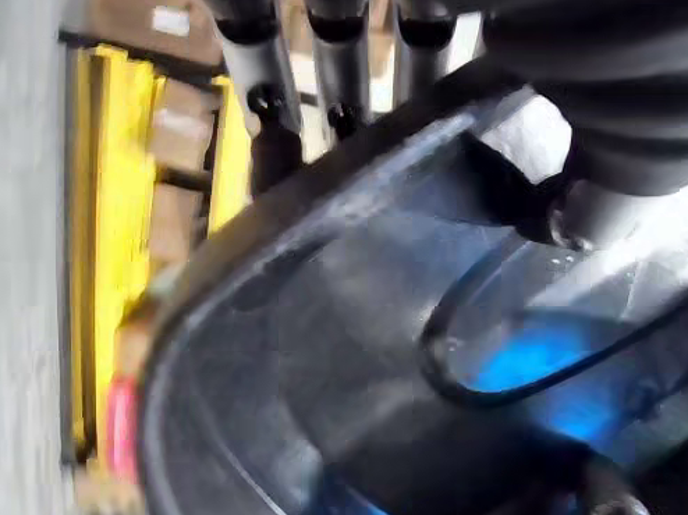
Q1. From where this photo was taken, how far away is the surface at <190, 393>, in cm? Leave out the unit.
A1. 13.9

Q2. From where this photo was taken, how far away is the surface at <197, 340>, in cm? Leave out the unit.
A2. 13.1

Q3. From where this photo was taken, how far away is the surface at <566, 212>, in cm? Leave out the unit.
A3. 12.8

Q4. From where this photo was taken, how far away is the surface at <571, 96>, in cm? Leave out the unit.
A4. 7.1

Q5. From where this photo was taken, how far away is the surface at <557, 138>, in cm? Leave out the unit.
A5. 15.1

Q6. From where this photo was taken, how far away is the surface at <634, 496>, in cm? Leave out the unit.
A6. 17.8

